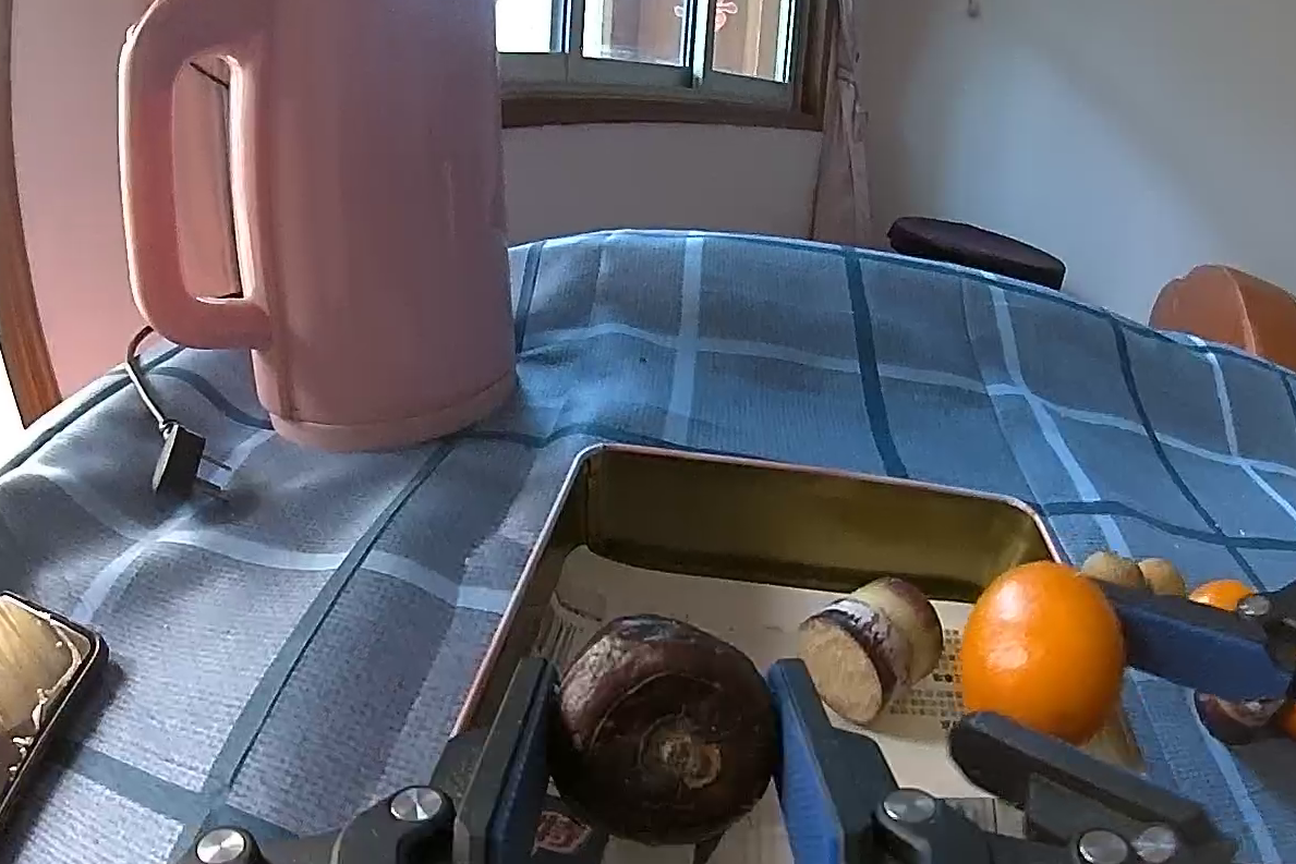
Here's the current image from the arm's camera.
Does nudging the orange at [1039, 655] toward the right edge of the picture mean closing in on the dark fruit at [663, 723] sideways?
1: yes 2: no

2

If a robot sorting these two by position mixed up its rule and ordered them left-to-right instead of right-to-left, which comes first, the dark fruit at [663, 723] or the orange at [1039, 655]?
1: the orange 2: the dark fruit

2

